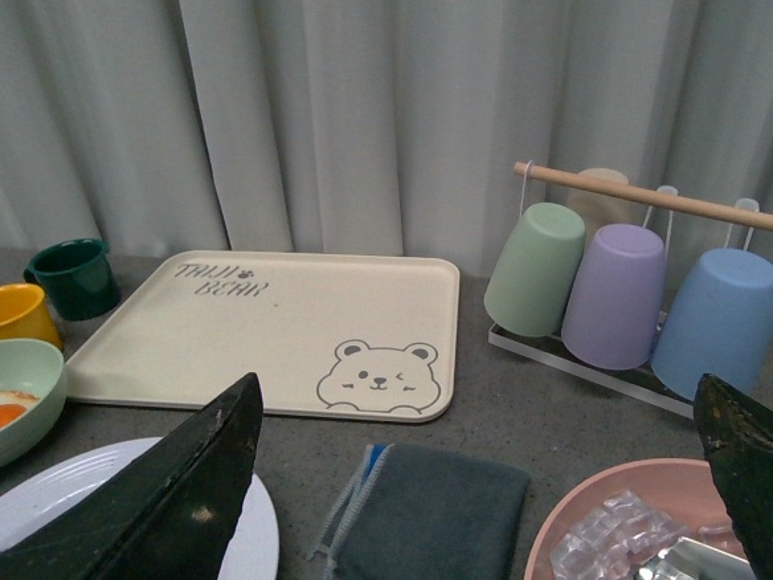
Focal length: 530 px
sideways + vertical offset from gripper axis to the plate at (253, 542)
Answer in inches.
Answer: left by 4.9 inches, down by 10.5 inches
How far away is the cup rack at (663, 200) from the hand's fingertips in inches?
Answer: about 17.3 inches
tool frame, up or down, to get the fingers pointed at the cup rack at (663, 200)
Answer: down
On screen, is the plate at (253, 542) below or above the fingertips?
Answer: below
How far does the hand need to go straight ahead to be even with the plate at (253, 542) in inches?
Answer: about 5.4 inches
